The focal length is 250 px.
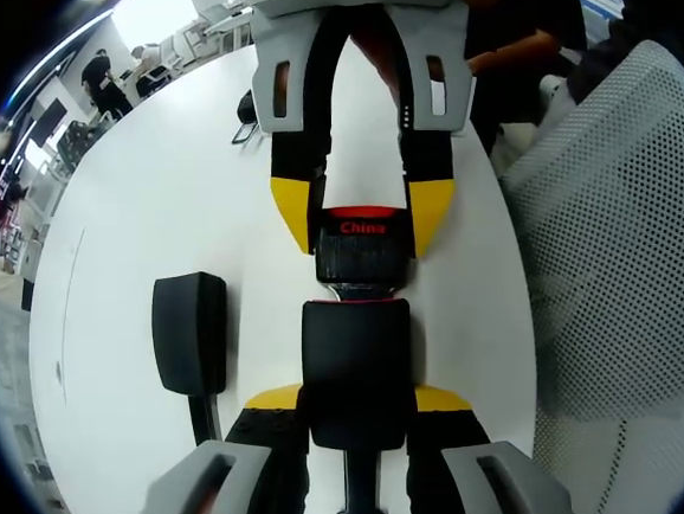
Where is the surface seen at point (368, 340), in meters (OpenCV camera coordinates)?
(0.011, 0.036, 0.102)

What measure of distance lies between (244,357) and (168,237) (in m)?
0.132

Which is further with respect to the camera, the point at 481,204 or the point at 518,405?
the point at 481,204

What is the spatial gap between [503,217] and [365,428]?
15.0cm

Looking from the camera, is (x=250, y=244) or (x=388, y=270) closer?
(x=388, y=270)

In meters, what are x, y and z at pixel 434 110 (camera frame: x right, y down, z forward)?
(0.039, -0.063, 0.089)

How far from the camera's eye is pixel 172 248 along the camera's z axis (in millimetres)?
178

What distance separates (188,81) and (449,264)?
23.78 inches

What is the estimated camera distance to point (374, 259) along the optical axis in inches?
4.98

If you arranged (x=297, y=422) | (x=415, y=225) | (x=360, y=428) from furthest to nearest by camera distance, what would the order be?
(x=415, y=225) → (x=360, y=428) → (x=297, y=422)

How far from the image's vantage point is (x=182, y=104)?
302 mm

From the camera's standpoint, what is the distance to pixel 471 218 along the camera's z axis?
144mm

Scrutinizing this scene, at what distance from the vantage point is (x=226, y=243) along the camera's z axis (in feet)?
0.552

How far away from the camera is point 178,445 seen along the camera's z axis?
116 mm

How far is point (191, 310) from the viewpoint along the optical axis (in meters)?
0.123

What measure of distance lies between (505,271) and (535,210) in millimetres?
55

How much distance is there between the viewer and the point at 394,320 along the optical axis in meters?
0.104

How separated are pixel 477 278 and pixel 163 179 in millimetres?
310

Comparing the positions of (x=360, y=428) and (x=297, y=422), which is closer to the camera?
(x=297, y=422)

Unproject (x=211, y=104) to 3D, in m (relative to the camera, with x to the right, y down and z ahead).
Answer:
(-0.185, -0.212, 0.268)

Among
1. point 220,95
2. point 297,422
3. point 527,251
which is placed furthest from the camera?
point 220,95

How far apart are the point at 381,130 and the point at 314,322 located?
0.160 metres

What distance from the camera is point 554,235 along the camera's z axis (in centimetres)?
12.0
